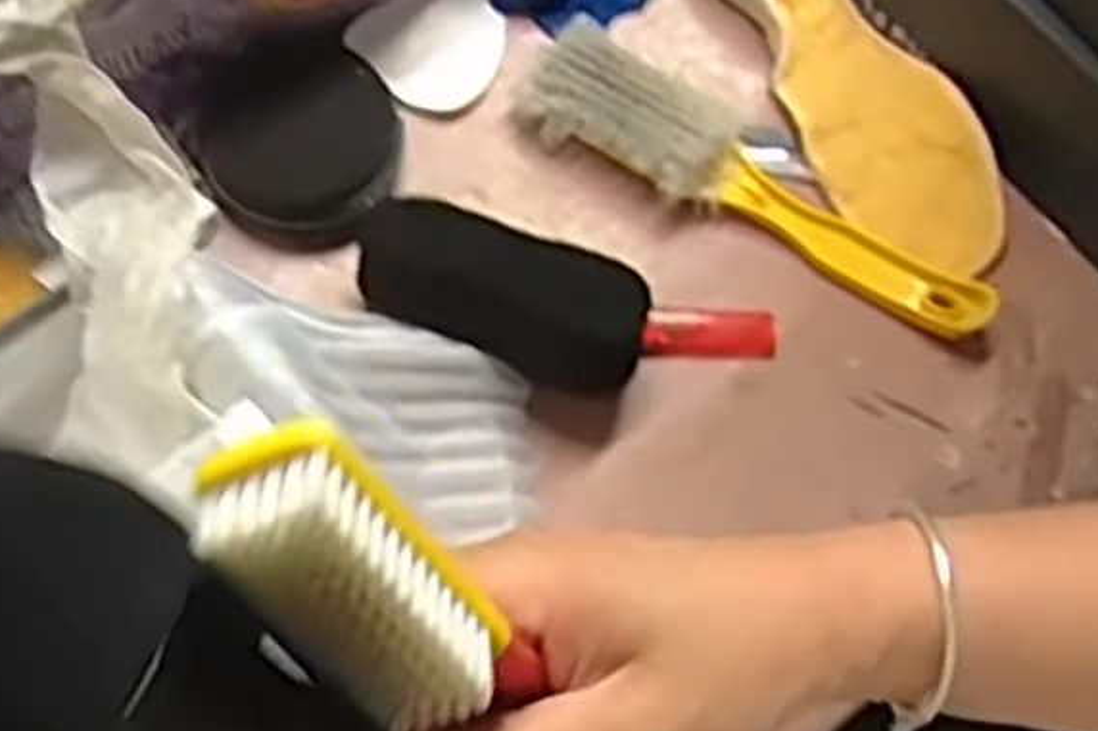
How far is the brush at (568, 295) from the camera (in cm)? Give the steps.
Opposite edges: (370, 212), (774, 355)
True span across the view: about 18.8 cm
Span in pixels = sqrt((774 - 370)^2 + (355 - 212)^2) = 429 px
Focal length: about 1430 px
Depth = focal length * true span / span in pixels = 1430 * 18.8 / 429 = 62.7 cm
